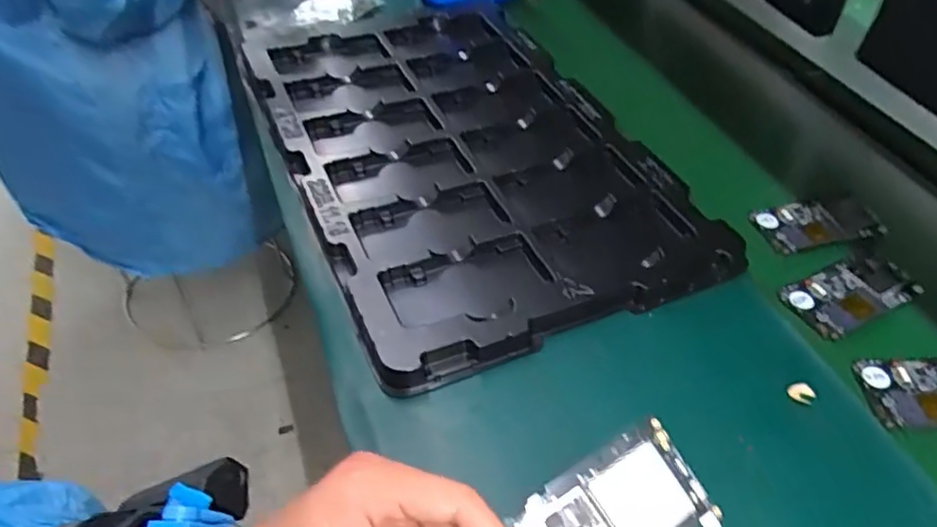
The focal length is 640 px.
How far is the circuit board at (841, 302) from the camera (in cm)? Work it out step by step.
Edge pixels: (779, 297), (921, 288)
Real span ≈ 12.3 cm
Apparent span = √((921 - 779)² + (297 - 288)²) = 142 px
Depth = focal length · real span / apparent span = 640 · 12.3 / 142 = 55.4 cm
